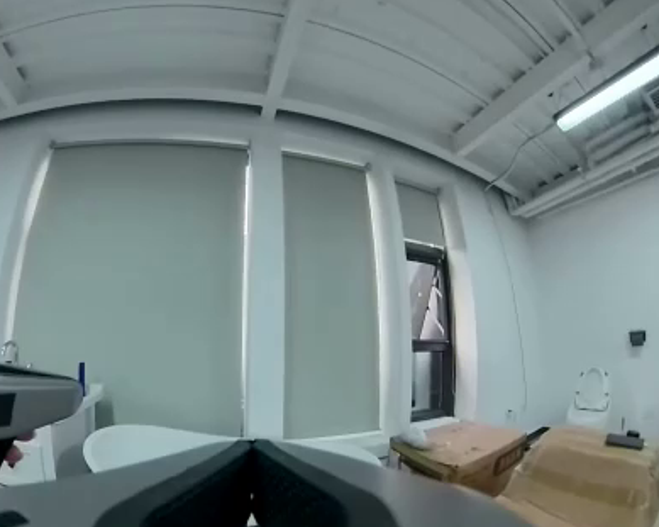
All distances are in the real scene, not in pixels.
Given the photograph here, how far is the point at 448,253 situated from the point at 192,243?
7.278ft

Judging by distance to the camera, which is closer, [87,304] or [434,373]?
[87,304]

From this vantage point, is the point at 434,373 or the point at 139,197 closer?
the point at 139,197

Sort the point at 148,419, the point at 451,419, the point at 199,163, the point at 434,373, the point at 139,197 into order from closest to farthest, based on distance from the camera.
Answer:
1. the point at 148,419
2. the point at 139,197
3. the point at 199,163
4. the point at 451,419
5. the point at 434,373

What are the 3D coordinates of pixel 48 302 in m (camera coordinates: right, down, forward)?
(-1.661, 0.155, 0.932)

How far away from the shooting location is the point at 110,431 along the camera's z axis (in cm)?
65.9

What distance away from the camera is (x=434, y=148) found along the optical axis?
2264mm

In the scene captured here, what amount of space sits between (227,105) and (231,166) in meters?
0.476

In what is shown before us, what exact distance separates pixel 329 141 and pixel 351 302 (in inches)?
48.25

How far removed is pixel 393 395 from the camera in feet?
5.452

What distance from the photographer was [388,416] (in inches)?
64.61

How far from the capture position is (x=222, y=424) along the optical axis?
1224 mm

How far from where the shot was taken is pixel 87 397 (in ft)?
2.330

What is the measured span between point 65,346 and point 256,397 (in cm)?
122.1

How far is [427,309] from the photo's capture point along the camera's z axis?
2.394 metres

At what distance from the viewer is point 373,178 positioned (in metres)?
2.208

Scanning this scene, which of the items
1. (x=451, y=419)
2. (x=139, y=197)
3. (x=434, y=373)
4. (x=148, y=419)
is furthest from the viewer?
(x=434, y=373)

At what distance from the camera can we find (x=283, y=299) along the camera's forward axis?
58.01 inches

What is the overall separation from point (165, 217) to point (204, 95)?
88.8 cm

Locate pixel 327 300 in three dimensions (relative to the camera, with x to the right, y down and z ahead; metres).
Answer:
(-0.007, 0.253, 1.769)

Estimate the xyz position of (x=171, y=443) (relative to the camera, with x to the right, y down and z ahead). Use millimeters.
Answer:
(-737, 884, 893)

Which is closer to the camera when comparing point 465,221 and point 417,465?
point 417,465

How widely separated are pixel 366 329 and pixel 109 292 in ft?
5.731
